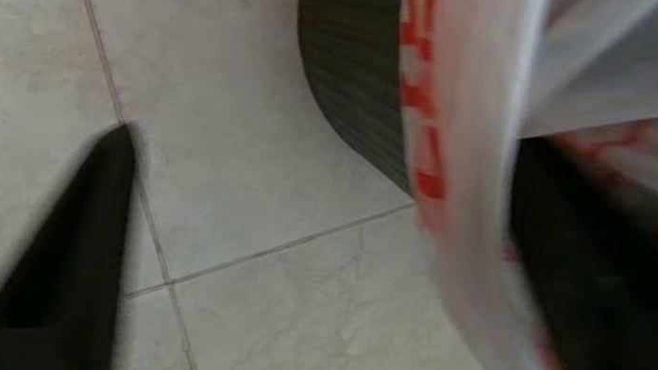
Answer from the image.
How much is the distance from pixel (388, 217) to pixel (356, 190)? (Unit: cm) Tell me briefly. Approximately 3.2 cm.
what is distance of pixel (356, 190) to the camera
(Unit: cm) Tell me briefly. 38.2 cm from the camera.
Depth reading at pixel (388, 217)? (Unit: cm) Tell me briefly. It's about 39.9 cm away.
For this image, is the camera closer to pixel (335, 203) or not, when compared with pixel (162, 124)? Nope
For this image, determine the depth of pixel (392, 331). (Unit: cm) Tell me briefly. 43.0 cm from the camera.
What's the camera's distance to pixel (311, 211)? (Unit: cm) Tell me briefly. Depth: 37.4 cm.
How far does the camera sit from pixel (13, 215)? (Unit: cm) Tell me briefly. The depth is 30.3 cm.
If you stretched a string from pixel (335, 203) straight to pixel (311, 211), how long would it be? (Unit: cm) Tell me briefly. I'd say 1.6 cm.
